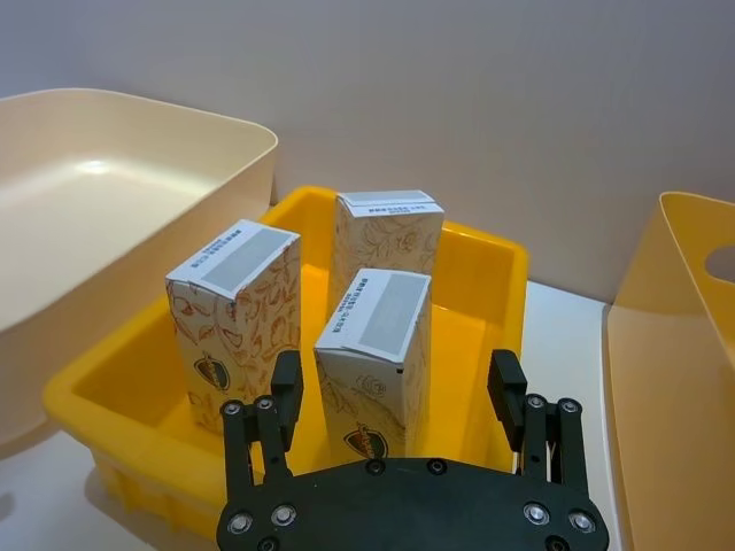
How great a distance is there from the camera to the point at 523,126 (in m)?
0.366

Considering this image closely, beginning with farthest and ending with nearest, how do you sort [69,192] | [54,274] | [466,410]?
[69,192], [54,274], [466,410]

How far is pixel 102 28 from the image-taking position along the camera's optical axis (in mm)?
441

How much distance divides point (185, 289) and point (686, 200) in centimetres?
34.9

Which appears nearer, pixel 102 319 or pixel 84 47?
pixel 102 319

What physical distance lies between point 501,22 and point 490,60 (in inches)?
1.04

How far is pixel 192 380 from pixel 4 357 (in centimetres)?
7.7

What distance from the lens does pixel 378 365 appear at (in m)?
0.165

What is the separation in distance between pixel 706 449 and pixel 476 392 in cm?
13.0

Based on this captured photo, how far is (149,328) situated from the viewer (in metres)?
0.210

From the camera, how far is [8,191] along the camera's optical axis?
1.340 feet

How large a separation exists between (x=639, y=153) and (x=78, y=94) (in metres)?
0.519

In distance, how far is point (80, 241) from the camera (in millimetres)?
377

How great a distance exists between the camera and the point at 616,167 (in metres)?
0.359

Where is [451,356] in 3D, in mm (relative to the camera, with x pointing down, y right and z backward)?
(57, 58, -318)

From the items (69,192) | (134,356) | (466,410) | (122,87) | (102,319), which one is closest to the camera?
(134,356)

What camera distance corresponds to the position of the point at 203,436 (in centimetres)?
24.0

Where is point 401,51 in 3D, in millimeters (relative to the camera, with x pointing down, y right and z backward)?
(-182, 26, -365)

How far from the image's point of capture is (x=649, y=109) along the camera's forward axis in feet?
1.090

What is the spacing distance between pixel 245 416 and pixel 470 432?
158 mm

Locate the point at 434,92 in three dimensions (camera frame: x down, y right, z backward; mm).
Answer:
(-152, 54, -373)

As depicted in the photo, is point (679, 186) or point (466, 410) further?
point (679, 186)

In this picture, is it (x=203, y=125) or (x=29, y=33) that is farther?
(x=29, y=33)
